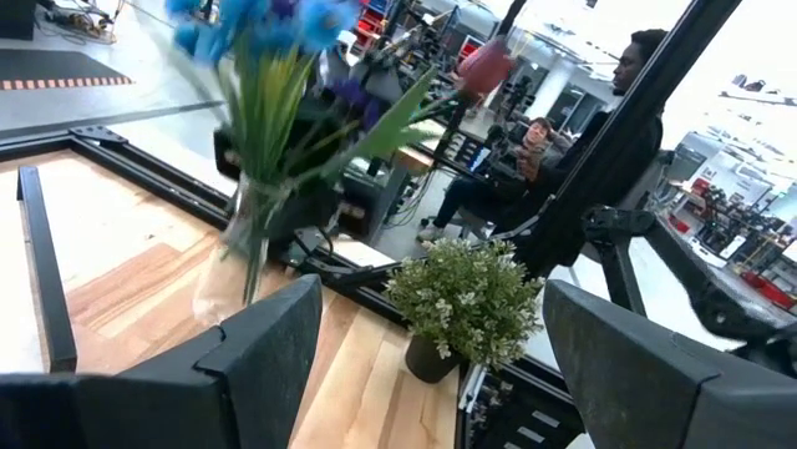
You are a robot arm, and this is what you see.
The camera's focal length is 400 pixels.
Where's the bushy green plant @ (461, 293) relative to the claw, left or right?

Right

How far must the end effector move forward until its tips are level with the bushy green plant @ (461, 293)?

332 mm

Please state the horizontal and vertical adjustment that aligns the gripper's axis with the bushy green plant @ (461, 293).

61 mm right and 184 mm down

